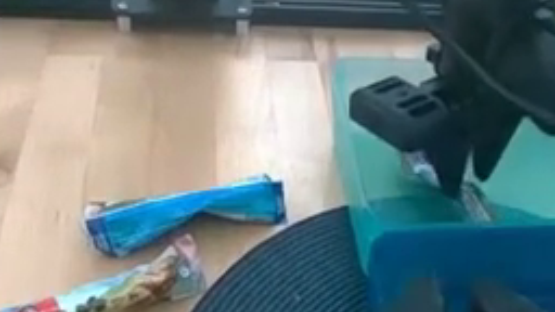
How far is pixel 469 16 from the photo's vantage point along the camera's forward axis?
410mm

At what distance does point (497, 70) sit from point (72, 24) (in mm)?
441

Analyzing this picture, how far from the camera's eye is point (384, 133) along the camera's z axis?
41.7cm

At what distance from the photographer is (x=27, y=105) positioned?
61.0 cm

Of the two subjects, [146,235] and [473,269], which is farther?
[146,235]

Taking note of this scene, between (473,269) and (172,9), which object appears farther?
(172,9)

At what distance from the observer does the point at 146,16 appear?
0.687m

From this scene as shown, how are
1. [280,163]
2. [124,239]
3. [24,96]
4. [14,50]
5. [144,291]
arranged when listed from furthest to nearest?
1. [14,50]
2. [24,96]
3. [280,163]
4. [124,239]
5. [144,291]

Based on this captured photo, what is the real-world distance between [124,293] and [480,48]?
26.2 cm

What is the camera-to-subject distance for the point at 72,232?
0.505 meters

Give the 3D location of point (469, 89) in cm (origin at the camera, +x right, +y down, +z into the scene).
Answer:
(12.3, -4.2, 43.4)

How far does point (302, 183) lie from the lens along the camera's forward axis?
55.5cm

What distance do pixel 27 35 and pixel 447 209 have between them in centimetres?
41.9

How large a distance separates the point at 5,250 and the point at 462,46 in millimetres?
327

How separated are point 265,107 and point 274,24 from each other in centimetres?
13.7

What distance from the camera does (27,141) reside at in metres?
0.575

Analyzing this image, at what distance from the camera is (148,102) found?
62.3 centimetres

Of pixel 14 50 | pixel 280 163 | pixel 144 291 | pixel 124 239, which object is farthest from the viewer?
pixel 14 50

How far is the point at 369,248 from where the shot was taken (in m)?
0.427

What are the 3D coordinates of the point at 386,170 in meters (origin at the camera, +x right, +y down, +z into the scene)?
(0.090, 0.011, 0.558)

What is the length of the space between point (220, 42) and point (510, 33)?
14.08 inches

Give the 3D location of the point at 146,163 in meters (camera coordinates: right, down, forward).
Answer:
(-0.099, 0.007, 0.563)

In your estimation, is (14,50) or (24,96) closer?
(24,96)
